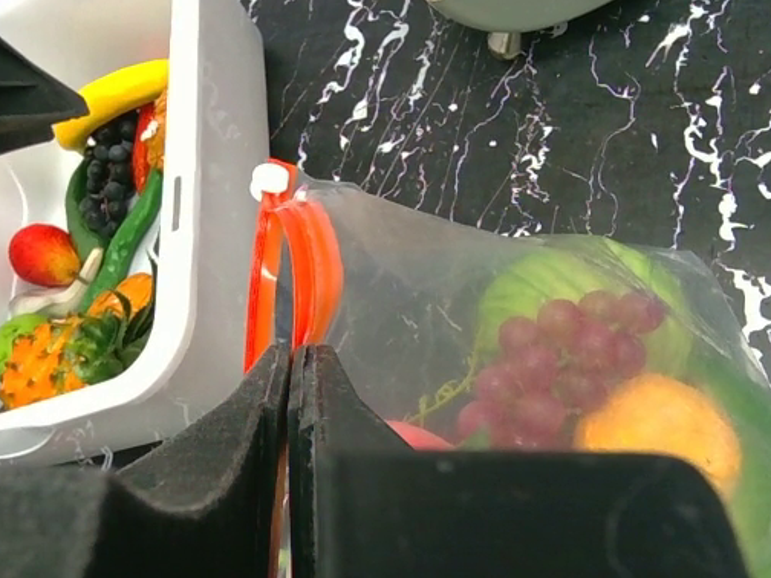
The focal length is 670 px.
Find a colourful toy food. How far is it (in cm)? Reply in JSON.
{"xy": [43, 253], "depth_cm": 57.8}
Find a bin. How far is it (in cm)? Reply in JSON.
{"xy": [132, 3], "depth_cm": 59.2}
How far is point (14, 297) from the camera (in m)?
0.59
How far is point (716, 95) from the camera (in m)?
0.39
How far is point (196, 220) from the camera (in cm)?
36.5
